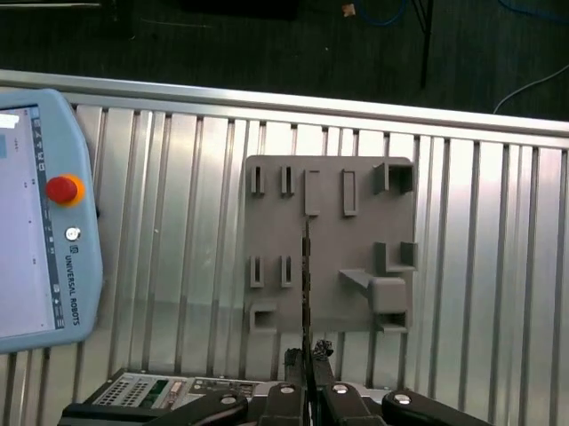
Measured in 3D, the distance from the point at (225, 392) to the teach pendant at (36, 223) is 16in.
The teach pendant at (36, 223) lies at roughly 16in from the camera.
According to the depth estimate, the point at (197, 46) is 50in from the camera.
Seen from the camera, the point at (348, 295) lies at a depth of 17in.
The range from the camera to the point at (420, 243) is 17in.
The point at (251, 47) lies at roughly 50in from the camera.
